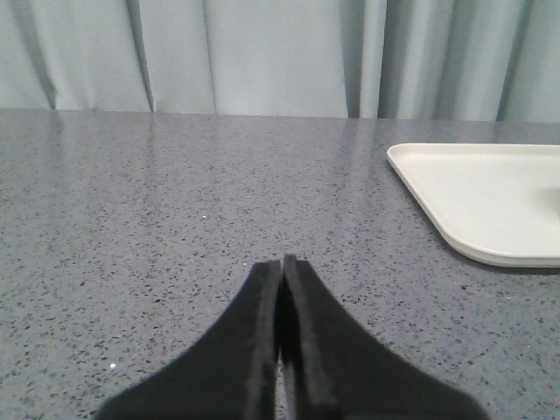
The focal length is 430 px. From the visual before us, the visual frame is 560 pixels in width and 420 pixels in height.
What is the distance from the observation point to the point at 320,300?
0.094 metres

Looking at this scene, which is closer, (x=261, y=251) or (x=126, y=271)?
(x=126, y=271)

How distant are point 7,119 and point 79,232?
13.75 inches

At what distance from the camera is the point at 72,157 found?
0.435 metres

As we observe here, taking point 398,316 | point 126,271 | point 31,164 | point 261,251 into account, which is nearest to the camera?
point 398,316

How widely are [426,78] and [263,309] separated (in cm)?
58.0

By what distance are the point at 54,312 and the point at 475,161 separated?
40.4 centimetres

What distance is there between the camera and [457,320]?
22.8cm

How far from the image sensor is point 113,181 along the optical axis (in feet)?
1.261

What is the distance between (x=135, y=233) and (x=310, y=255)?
12.4 cm

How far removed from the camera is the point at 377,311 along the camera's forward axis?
0.233 metres

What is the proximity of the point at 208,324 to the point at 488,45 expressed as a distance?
1.769 ft

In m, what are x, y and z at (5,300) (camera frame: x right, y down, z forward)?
(-0.149, 0.059, 0.234)

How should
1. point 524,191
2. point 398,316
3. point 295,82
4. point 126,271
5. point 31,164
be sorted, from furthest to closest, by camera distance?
point 295,82 > point 31,164 > point 524,191 > point 126,271 > point 398,316

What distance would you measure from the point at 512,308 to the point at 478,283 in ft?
0.080

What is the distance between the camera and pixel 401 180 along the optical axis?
0.404 meters

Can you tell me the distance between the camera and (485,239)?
304 millimetres

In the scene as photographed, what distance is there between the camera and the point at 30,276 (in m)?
0.253

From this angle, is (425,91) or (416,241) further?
(425,91)

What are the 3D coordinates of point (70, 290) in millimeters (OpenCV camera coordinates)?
(-118, 56, 243)

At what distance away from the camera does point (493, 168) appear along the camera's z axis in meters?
0.434

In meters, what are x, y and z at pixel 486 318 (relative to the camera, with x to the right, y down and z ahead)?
(0.109, 0.068, 0.230)

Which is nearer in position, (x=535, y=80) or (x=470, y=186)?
(x=470, y=186)
